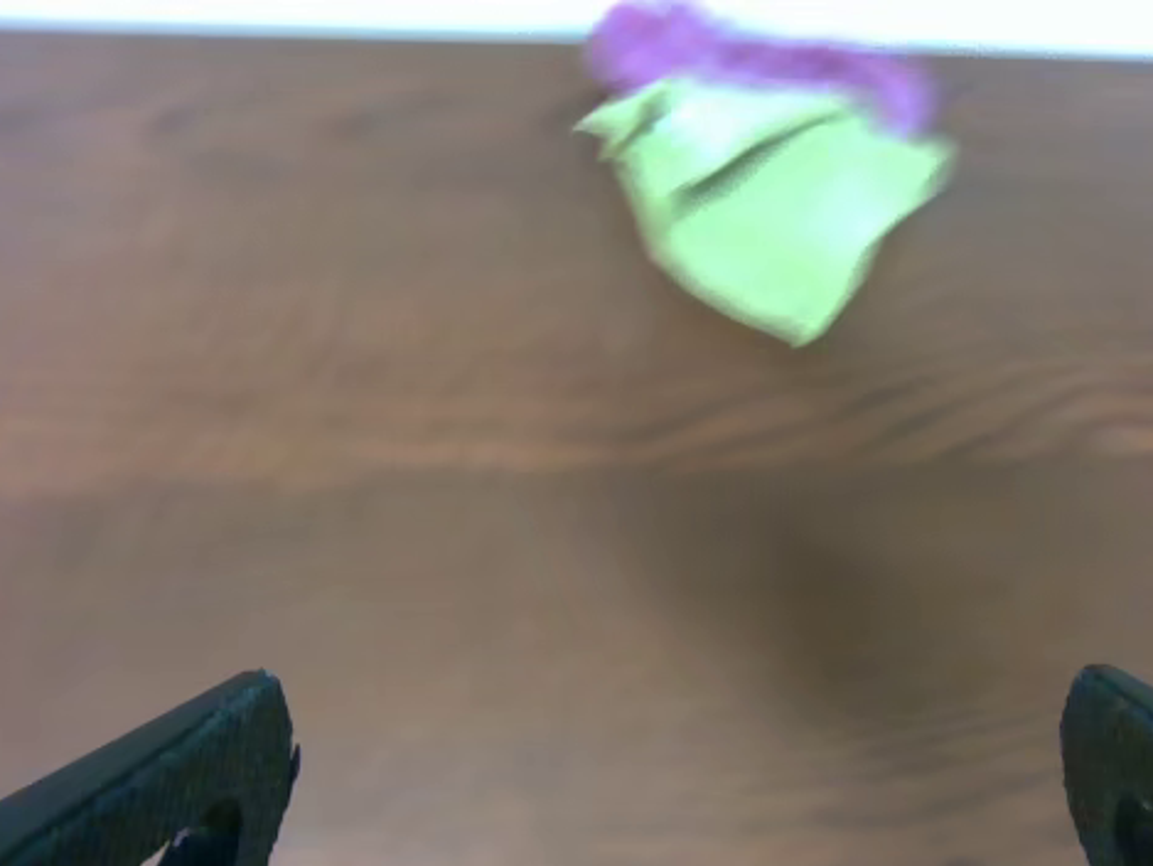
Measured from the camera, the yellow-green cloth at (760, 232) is 43.3 centimeters away.
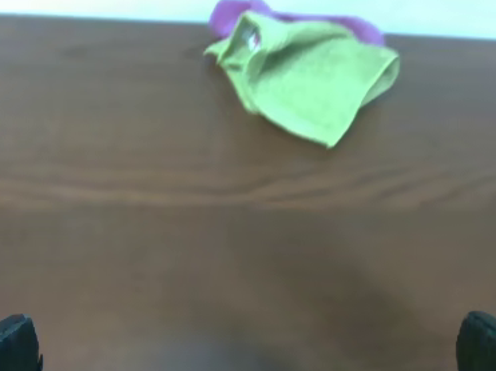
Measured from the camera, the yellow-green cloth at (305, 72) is 42.5 centimeters away.
